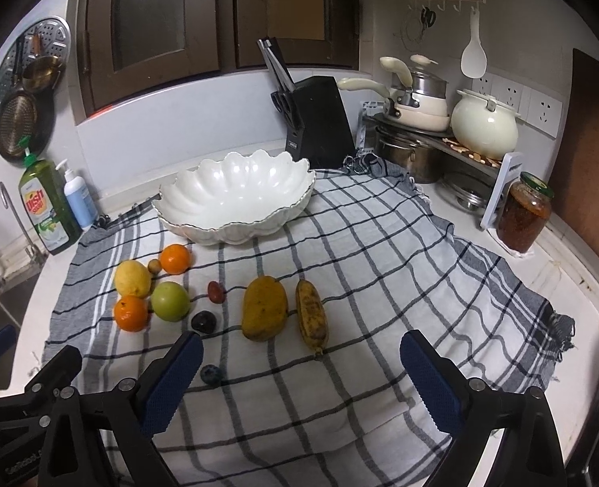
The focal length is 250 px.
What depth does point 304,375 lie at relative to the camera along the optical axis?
0.218 m

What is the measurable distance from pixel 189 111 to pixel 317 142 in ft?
0.996

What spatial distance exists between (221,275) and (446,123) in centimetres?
57.8

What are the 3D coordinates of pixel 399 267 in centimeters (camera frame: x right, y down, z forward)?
(14.2, 3.3, 32.8)

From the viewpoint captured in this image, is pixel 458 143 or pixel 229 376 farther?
pixel 458 143

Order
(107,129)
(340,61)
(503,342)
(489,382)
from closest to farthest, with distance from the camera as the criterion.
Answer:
(489,382), (503,342), (107,129), (340,61)

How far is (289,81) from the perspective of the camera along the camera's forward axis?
0.415 metres

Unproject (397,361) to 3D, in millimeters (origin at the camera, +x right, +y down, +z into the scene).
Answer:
(103, 122, 224)

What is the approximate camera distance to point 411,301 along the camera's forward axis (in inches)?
11.11

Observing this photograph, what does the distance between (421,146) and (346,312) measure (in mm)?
427

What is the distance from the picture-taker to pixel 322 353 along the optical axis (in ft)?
0.778

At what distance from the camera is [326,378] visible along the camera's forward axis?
0.215m

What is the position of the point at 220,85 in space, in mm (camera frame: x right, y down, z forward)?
(-178, -362, 459)

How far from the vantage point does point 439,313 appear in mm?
266

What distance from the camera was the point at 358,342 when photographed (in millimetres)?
245

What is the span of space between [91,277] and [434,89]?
795 mm

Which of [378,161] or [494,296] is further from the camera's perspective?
[378,161]

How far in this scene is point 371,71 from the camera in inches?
22.31

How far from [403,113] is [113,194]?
718 millimetres

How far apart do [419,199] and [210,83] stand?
519 millimetres

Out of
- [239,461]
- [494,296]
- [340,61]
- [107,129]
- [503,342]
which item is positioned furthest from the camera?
[340,61]

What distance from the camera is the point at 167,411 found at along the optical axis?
2.52 inches

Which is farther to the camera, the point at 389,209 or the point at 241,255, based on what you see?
the point at 389,209
